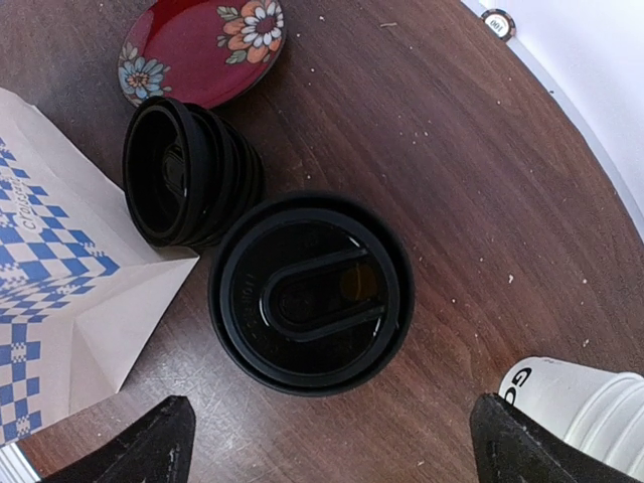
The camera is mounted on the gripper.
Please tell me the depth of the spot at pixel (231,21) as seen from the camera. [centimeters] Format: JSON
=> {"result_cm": 26}
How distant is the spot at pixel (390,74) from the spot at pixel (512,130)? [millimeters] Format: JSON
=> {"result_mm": 117}
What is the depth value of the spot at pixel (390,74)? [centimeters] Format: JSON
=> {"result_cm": 26}
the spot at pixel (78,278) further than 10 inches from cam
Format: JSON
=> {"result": false}
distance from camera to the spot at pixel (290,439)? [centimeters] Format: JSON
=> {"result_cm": 24}
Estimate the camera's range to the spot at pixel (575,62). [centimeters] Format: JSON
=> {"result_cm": 24}
